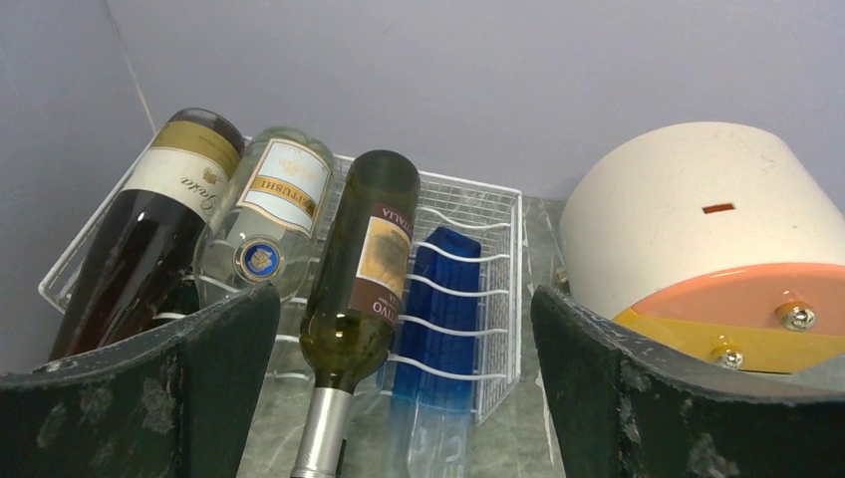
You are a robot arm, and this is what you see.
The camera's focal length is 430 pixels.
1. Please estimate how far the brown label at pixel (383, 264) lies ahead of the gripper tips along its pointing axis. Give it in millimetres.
To be level with the brown label at pixel (383, 264), the gripper must still advance 122 millimetres.
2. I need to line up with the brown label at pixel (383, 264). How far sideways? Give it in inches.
Measured left/right from the fingertips, the brown label at pixel (383, 264) sits 1.0 inches left.
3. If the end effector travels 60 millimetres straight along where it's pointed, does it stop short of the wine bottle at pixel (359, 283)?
yes
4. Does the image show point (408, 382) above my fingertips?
No.
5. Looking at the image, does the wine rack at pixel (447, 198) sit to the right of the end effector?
yes
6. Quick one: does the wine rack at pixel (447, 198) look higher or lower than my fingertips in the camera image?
The wine rack at pixel (447, 198) is higher in the camera image.
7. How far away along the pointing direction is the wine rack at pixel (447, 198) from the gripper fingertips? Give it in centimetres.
The axial distance from the jaws to the wine rack at pixel (447, 198) is 26.5 centimetres.
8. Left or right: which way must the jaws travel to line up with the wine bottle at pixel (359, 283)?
The side of the gripper that the wine bottle at pixel (359, 283) is on is the left.
